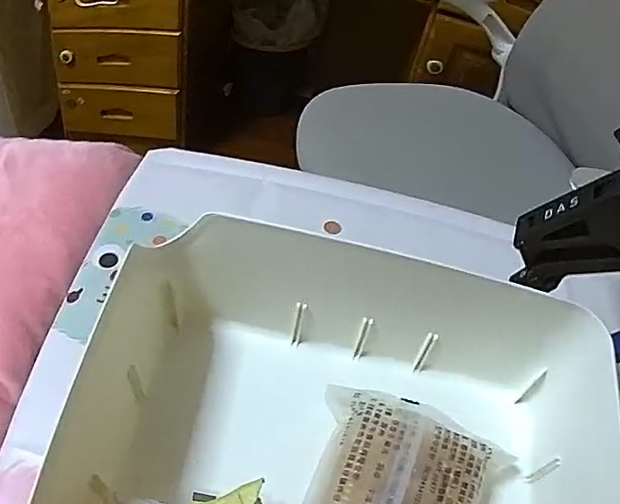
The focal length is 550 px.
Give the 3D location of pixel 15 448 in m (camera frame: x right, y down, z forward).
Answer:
(-0.168, 0.099, 0.262)

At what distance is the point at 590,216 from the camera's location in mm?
234

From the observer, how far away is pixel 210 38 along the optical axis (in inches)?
51.92

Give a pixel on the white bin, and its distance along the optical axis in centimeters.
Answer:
[577, 358], 27.0 centimeters

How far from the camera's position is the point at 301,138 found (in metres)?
0.81

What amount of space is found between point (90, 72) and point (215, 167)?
97.6cm

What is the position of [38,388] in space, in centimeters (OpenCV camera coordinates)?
(-16.1, 7.1, 29.0)

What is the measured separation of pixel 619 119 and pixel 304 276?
0.64 meters

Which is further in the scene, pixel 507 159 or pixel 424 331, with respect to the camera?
pixel 507 159

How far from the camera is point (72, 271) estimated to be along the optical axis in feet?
1.66

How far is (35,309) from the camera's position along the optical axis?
470mm

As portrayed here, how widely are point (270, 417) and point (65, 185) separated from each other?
40.3 centimetres

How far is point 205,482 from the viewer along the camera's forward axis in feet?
0.86

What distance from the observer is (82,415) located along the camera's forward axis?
21.2cm

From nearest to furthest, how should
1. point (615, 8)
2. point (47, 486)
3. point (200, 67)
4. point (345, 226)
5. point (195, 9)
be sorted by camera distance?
point (47, 486), point (345, 226), point (615, 8), point (195, 9), point (200, 67)

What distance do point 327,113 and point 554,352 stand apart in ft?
2.10

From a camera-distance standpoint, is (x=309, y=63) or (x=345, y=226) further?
(x=309, y=63)

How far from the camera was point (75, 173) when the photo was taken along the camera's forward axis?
57.7 cm
